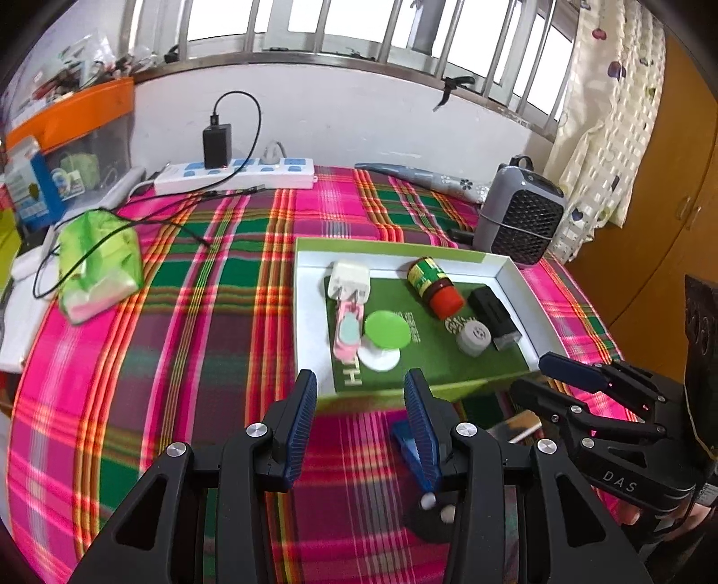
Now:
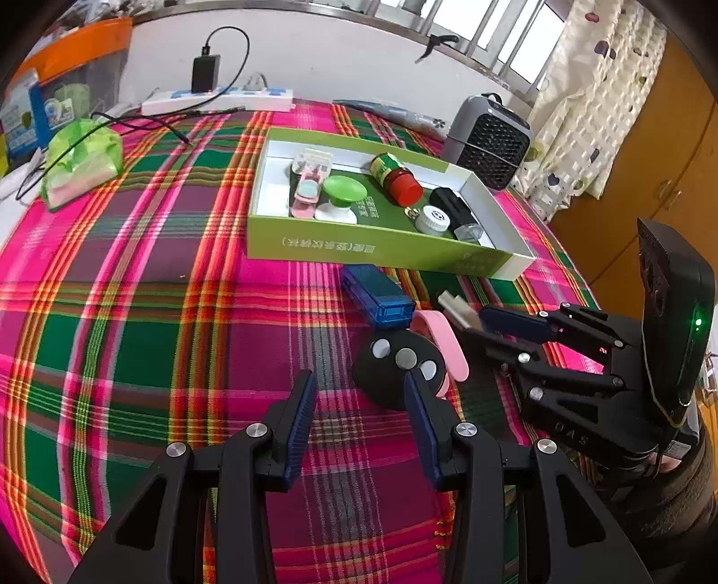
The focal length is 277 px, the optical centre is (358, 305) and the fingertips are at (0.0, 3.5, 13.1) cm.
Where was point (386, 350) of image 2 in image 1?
[432, 503]
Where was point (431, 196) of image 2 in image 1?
[470, 298]
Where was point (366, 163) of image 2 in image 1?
[403, 265]
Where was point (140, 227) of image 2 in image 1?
[177, 370]
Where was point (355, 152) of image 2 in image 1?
[391, 256]
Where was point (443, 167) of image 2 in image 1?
[479, 258]
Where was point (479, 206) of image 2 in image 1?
[516, 297]
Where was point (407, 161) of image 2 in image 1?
[444, 258]
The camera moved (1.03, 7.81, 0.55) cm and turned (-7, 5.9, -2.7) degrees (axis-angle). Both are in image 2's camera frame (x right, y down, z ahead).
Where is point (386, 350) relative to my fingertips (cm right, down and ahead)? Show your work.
In image 1: (432, 503)
Lens distortion: too large to triangulate
Depth ≈ 13.8 cm
Right of the camera = (x - centre x) · depth / focal length = (386 - 358) · 13.8 / 277 = 1.4 cm
Down from the camera = (y - centre y) · depth / focal length = (350 - 305) · 13.8 / 277 = 2.2 cm
From the fingertips = (right, down, depth) - fingertips = (1.4, 2.2, 13.8) - (0.0, 3.5, 13.1) = (1.4, -1.3, 0.7) cm
Is that point where the fingertips would close? maybe
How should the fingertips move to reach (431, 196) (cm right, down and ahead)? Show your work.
In image 1: (470, 298)
Lens distortion: too large to triangulate
Depth ≈ 26.5 cm
Right of the camera ≈ 7.6 cm
Down from the camera ≈ -11.4 cm
From the fingertips = (right, down, depth) - fingertips = (7.6, -11.4, 26.5) - (0.0, 3.5, 13.1) = (7.6, -14.9, 13.4) cm
Is that point where the fingertips would close? no
